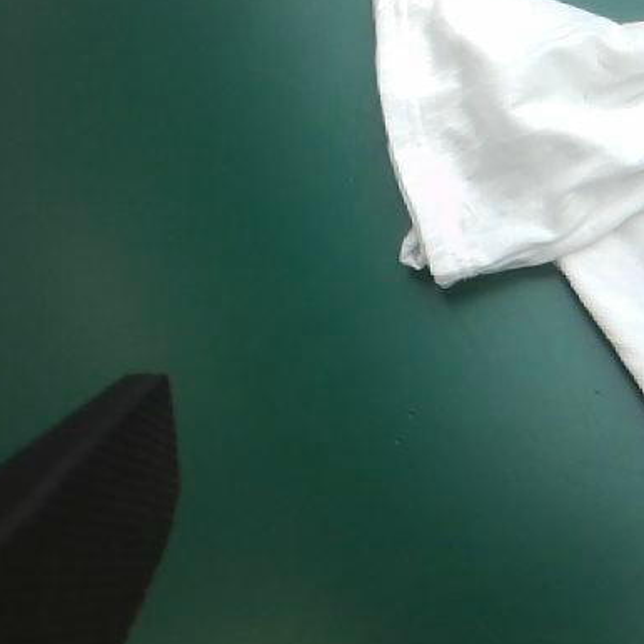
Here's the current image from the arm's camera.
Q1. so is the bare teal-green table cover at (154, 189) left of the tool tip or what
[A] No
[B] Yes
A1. [B] Yes

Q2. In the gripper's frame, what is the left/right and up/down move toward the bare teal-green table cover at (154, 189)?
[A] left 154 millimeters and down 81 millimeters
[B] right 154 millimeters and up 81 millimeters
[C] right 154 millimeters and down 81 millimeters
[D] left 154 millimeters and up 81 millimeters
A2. [A] left 154 millimeters and down 81 millimeters

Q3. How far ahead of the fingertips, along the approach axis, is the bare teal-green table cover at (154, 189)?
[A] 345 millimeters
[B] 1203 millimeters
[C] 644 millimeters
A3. [A] 345 millimeters

